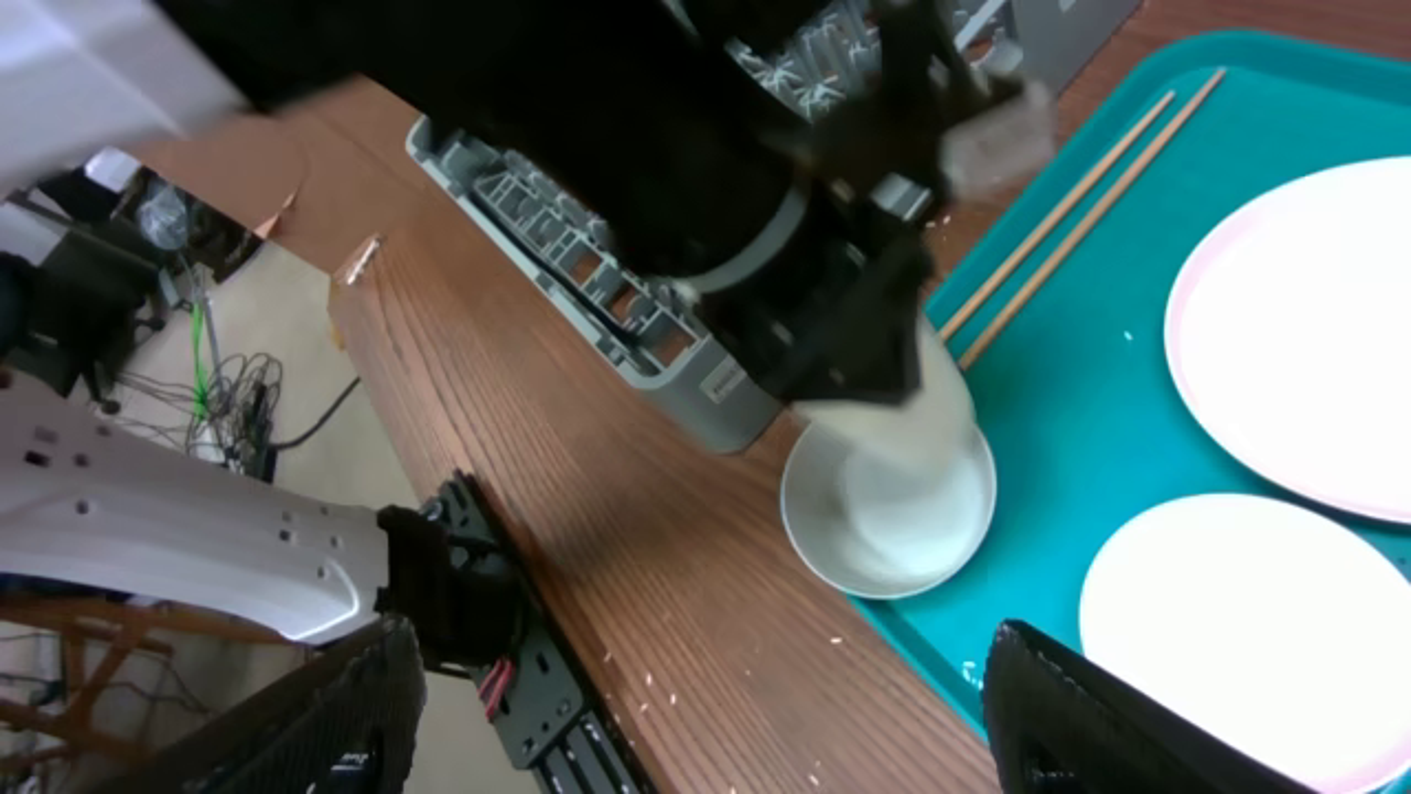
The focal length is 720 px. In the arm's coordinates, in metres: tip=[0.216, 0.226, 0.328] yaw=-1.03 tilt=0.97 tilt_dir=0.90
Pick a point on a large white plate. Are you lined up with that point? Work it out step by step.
Large white plate: pixel (1290, 296)
Spot straight below the gripper: (1006, 718)
Gap right in the picture: about 0.174 m
Gap up in the picture: about 0.196 m
Picture right, in the arm's axes = (cos(yaw), sin(yaw)) = (cos(-1.03), sin(-1.03)) = (0.515, -0.857)
Picture up, in the arm's axes = (-sin(yaw), cos(yaw)) = (0.857, 0.515)
Move = gap right * picture right + gap up * picture up = 0.174 * (0.515, -0.857) + 0.196 * (0.857, 0.515) = (0.258, -0.048) m
Target = tip + move = (0.216, 0.226) + (0.258, -0.048) = (0.474, 0.178) m
Length of the move = sqrt(0.258^2 + (-0.048)^2) = 0.262 m
Lined up (within 0.02 m)? 0.262 >= 0.02, so no
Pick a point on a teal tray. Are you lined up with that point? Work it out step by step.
Teal tray: pixel (1105, 451)
Spot straight below the gripper: (1006, 718)
Gap right in the picture: about 0.073 m
Gap up in the picture: about 0.132 m
Picture right, in the arm's axes = (cos(yaw), sin(yaw)) = (cos(-1.03), sin(-1.03)) = (0.515, -0.857)
Picture up, in the arm's axes = (-sin(yaw), cos(yaw)) = (0.857, 0.515)
Move = gap right * picture right + gap up * picture up = 0.073 * (0.515, -0.857) + 0.132 * (0.857, 0.515) = (0.151, 0.005) m
Target = tip + move = (0.216, 0.226) + (0.151, 0.005) = (0.367, 0.231) m
Length of the move = sqrt(0.151^2 + 0.005^2) = 0.151 m
Lined up (within 0.02 m)? 0.151 >= 0.02, so no
